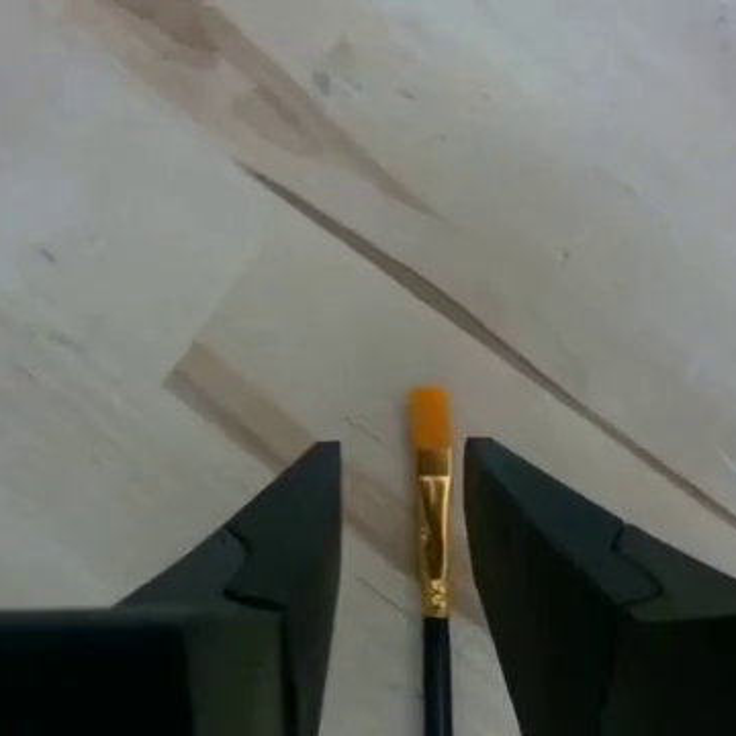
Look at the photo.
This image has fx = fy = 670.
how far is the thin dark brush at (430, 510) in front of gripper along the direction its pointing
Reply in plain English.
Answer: For the fingertips to be even with the thin dark brush at (430, 510), the arm must advance 1.4cm.
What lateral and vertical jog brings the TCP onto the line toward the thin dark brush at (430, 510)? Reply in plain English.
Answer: Depth aside, aligning with the thin dark brush at (430, 510) needs a move of 0.4cm to the right and 1.5cm down.
